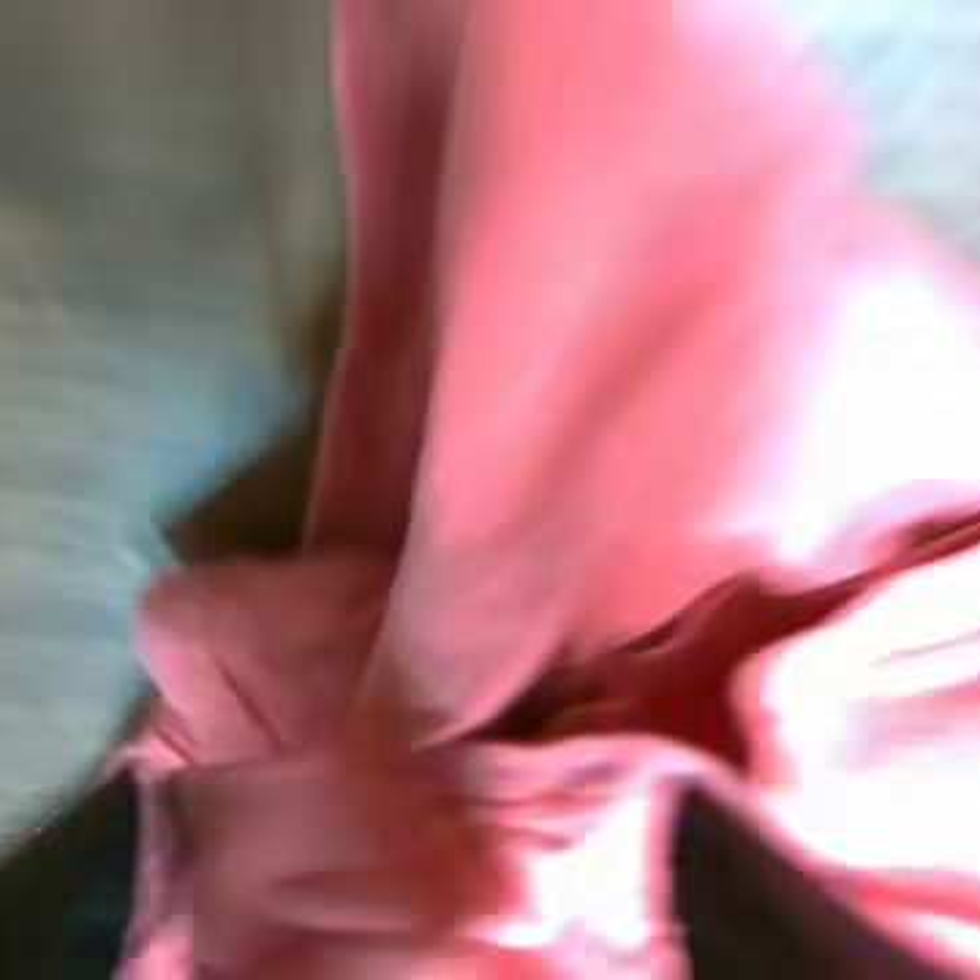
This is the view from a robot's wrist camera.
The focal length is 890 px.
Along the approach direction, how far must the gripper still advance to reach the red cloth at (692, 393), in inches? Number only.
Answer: 1.4
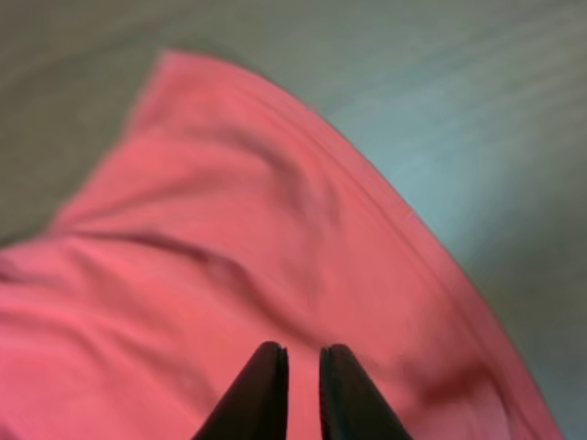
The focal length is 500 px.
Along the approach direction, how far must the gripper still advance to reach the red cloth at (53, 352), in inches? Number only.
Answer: 6.8
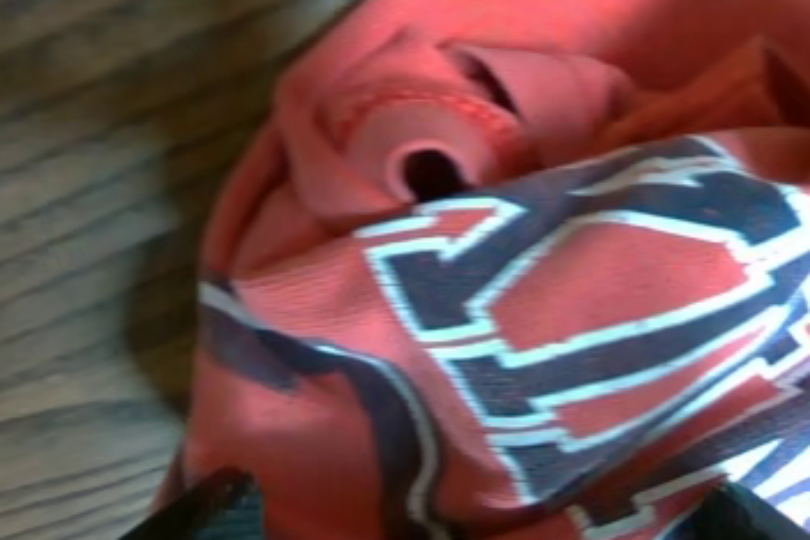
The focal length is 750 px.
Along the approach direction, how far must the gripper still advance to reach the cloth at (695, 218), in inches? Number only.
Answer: 0.3
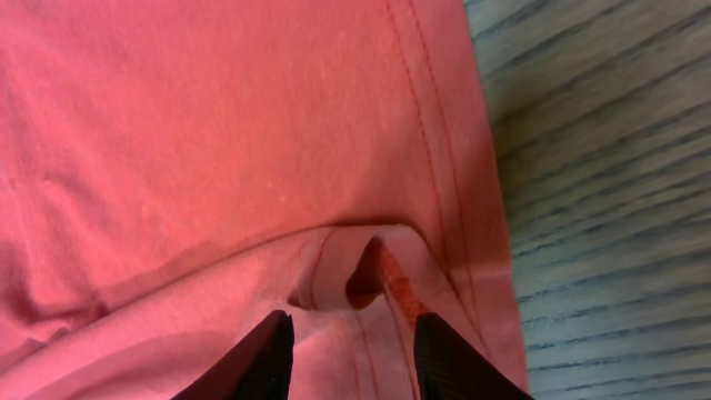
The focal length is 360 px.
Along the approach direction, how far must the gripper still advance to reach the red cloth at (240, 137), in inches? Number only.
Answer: 1.9
